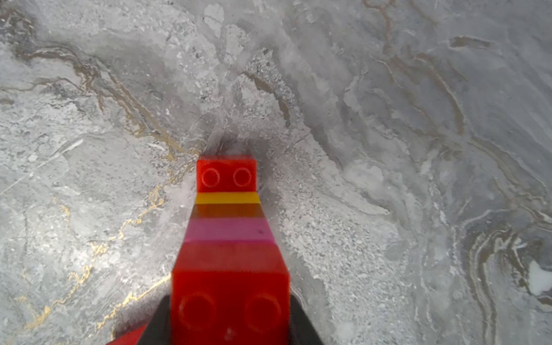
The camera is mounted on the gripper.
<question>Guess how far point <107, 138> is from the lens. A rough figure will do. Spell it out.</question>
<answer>sixteen centimetres</answer>
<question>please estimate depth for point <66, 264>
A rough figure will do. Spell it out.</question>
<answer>seventeen centimetres</answer>
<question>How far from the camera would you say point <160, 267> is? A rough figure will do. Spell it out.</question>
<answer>eighteen centimetres</answer>
